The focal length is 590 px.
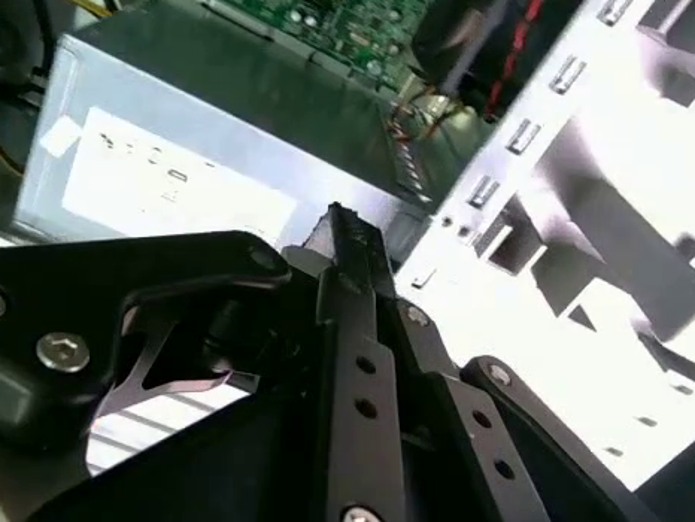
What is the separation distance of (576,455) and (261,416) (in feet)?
0.189

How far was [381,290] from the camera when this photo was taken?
13.4cm

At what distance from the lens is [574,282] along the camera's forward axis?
38.4 centimetres

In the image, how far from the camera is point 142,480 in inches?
2.59

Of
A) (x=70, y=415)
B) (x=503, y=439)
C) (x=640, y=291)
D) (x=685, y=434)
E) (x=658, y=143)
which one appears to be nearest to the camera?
(x=70, y=415)

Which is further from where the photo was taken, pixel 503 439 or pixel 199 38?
pixel 199 38

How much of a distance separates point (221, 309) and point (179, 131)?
115mm

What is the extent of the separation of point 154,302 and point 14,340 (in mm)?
25

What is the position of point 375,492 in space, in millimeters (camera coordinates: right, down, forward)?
(3, 28, 71)

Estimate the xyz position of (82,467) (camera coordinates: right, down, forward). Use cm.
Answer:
(-3.4, 2.7, 7.3)

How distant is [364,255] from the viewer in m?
0.144

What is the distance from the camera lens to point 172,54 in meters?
0.224

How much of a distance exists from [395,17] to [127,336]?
271mm

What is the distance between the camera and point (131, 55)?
20.2 centimetres

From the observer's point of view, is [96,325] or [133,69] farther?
[133,69]

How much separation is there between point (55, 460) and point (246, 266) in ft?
0.164

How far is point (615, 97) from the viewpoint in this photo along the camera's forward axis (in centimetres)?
35.6

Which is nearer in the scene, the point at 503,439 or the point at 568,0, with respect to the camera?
the point at 503,439

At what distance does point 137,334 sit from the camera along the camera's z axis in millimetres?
95

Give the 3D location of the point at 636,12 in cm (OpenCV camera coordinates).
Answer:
(8.2, -7.1, 17.6)

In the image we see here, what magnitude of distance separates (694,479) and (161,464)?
6.886 ft

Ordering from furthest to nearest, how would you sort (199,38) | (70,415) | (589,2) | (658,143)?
1. (658,143)
2. (199,38)
3. (589,2)
4. (70,415)

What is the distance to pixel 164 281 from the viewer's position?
0.096 meters
